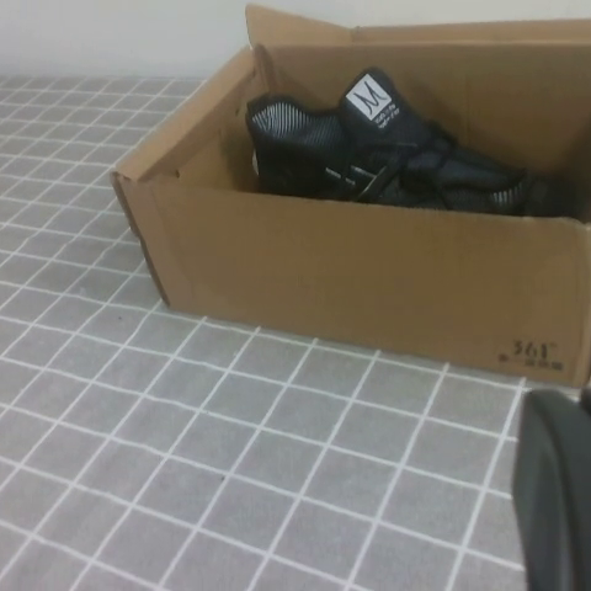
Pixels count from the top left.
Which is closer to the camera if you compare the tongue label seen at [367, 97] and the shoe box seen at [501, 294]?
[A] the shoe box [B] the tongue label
[A]
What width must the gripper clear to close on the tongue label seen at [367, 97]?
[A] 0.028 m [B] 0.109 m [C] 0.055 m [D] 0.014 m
[A]
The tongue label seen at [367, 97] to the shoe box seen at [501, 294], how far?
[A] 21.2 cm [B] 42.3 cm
[A]
